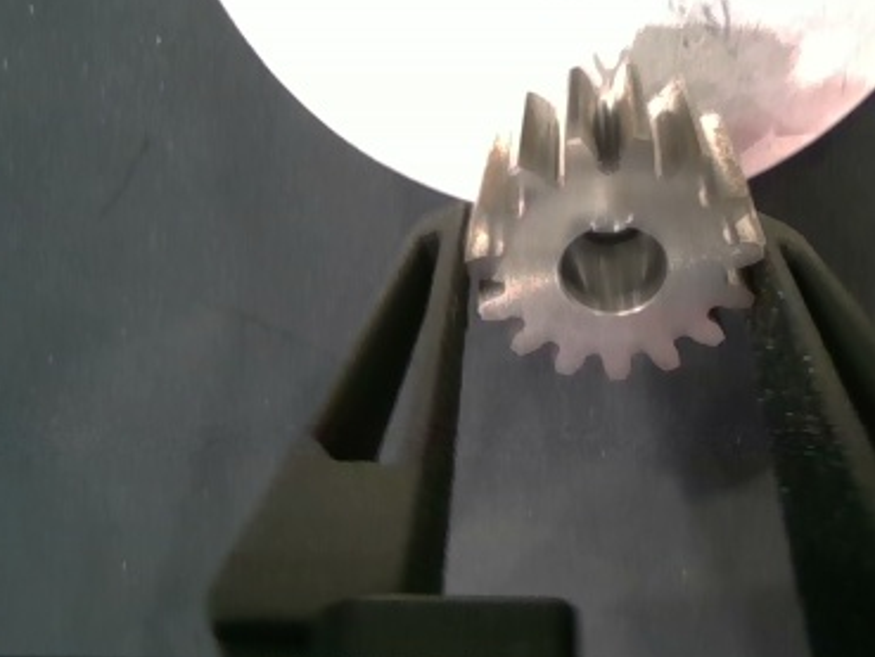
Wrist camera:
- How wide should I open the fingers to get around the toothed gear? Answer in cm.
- ~3.9 centimeters
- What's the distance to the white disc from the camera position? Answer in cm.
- ~13.1 centimeters
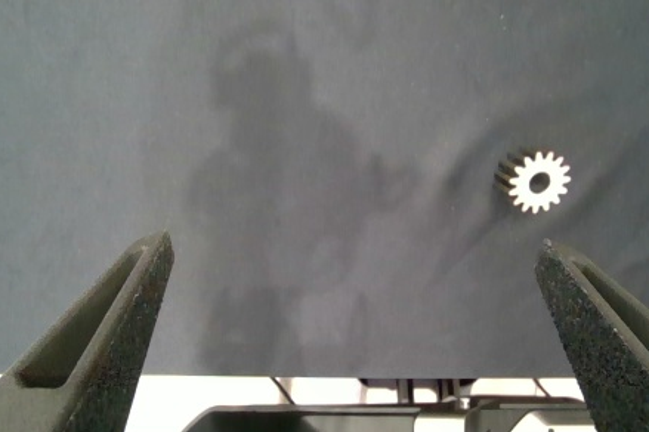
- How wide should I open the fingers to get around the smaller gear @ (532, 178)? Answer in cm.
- ~4.6 centimeters
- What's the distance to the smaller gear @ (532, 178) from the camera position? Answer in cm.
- ~32.8 centimeters
